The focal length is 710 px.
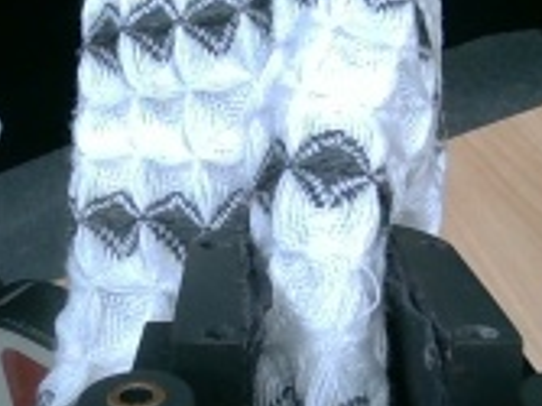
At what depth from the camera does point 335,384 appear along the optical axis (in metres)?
0.083

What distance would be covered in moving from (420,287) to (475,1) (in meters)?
1.354

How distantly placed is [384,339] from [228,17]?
0.054 metres

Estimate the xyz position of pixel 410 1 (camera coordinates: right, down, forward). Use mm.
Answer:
(19, -27, 99)

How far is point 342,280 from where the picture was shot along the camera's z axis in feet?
0.287

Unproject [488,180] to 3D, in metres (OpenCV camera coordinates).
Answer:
(0.154, -0.015, 0.505)

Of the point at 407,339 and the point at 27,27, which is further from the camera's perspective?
the point at 27,27

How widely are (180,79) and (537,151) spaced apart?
454 mm

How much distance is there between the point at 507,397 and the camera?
7.4cm

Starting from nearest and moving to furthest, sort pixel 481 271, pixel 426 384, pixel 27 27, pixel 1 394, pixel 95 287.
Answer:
pixel 426 384 → pixel 95 287 → pixel 1 394 → pixel 481 271 → pixel 27 27

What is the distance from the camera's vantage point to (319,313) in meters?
0.087

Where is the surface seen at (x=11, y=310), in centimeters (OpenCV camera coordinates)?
(-5.3, 2.2, 14.2)

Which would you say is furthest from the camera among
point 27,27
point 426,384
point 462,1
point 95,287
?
point 462,1

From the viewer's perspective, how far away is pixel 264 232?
0.095 metres

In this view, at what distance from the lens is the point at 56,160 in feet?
4.409

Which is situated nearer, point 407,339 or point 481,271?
point 407,339

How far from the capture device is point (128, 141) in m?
0.114

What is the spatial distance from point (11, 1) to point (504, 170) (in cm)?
83.8

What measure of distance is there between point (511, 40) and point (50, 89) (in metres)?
0.982

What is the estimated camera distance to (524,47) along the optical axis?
155.4cm

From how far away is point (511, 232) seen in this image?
1.552ft
